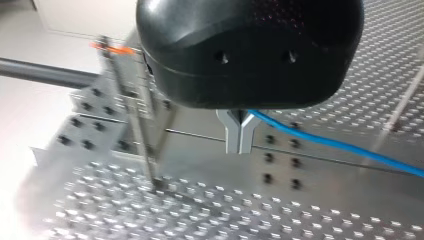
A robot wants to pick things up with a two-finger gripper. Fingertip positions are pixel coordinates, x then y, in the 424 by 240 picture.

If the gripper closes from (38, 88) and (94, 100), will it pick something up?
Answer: No

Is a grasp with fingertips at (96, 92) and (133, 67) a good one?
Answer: Yes

